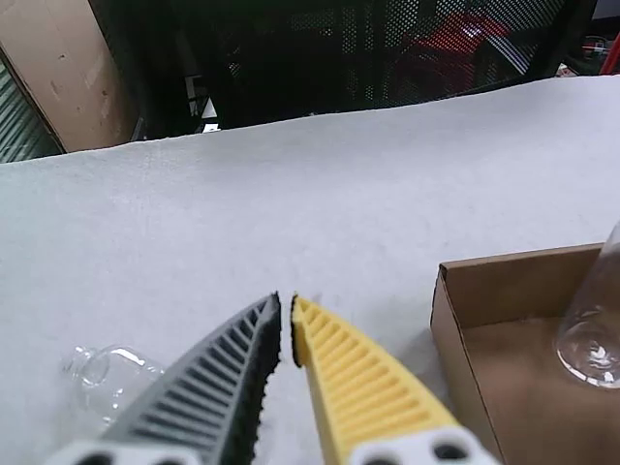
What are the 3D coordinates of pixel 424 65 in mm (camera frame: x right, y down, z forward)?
(147, -213, 565)

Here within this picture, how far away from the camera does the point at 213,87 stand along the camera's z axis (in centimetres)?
58.7

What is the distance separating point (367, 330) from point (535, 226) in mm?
146

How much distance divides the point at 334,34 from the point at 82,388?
1.522 feet

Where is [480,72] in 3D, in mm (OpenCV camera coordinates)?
(224, -209, 577)

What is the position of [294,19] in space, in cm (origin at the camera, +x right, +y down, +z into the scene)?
(-2.0, -25.0, 51.9)

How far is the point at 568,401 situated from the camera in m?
0.212

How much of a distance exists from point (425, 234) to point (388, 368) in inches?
8.62

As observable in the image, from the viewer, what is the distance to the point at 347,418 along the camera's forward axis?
0.091 m

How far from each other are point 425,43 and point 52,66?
1.102m

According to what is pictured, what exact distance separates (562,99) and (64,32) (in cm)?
136.8

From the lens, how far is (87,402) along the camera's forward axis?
0.789 ft

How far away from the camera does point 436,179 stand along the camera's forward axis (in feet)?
1.170

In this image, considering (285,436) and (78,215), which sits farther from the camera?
(78,215)

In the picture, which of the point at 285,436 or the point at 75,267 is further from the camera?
the point at 75,267

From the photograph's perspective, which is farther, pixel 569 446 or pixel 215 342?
pixel 569 446

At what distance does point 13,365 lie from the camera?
26.4cm

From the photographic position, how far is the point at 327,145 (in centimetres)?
41.3

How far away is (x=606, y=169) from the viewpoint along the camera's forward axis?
1.119 ft

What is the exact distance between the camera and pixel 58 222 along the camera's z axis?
0.367 meters

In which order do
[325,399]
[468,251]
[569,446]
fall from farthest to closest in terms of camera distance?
1. [468,251]
2. [569,446]
3. [325,399]

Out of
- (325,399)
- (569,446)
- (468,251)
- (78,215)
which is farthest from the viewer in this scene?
(78,215)

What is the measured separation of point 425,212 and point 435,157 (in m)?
0.075
